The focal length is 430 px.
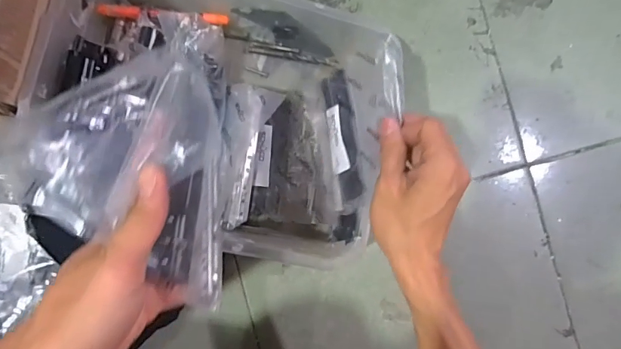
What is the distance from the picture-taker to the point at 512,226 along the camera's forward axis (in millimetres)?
554

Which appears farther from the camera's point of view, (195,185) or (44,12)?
(44,12)

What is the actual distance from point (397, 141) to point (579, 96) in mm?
379

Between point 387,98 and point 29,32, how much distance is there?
31.9cm

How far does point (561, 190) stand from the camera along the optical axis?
56.8 centimetres

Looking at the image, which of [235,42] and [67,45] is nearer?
[67,45]

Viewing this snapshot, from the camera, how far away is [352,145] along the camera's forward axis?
1.409 feet

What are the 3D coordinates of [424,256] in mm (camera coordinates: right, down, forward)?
(88, 63, 325)

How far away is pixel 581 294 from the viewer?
21.78 inches

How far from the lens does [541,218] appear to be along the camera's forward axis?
0.564m

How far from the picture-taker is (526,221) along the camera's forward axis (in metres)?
0.558

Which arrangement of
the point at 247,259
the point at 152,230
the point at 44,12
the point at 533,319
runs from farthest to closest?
the point at 533,319
the point at 247,259
the point at 44,12
the point at 152,230

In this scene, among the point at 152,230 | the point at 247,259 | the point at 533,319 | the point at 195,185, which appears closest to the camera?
the point at 152,230

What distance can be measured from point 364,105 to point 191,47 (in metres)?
0.176

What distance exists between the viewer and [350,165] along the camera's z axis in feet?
1.412

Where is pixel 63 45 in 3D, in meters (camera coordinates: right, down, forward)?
(-0.235, -0.123, 0.419)

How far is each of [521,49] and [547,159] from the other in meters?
0.152

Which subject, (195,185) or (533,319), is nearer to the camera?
(195,185)

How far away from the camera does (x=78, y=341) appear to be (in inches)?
8.03

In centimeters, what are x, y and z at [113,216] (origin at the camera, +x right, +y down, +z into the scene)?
(-10.8, 2.3, 24.0)

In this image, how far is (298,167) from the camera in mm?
493

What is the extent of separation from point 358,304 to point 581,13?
0.500m

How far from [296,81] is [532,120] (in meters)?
0.317
